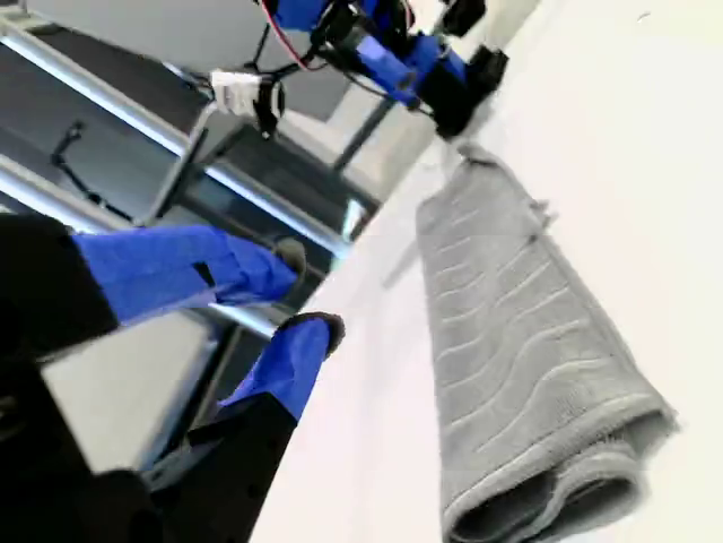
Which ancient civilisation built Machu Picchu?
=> Machu Picchu was built by the Inca in the fifteenth century.
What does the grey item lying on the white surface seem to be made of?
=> Soft woven fabric
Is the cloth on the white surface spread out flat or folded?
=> The cloth is folded over on itself.
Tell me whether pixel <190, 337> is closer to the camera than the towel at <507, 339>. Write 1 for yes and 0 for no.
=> 0
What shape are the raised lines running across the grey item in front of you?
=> Wavy, gently curving lines
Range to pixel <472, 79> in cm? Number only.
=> 45.2
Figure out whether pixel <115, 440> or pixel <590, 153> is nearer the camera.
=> pixel <590, 153>
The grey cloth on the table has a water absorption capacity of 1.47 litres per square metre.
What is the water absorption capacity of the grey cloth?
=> The grey cloth's water absorption capacity is 1.47 litres per square metre.
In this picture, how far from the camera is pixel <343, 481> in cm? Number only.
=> 29.2
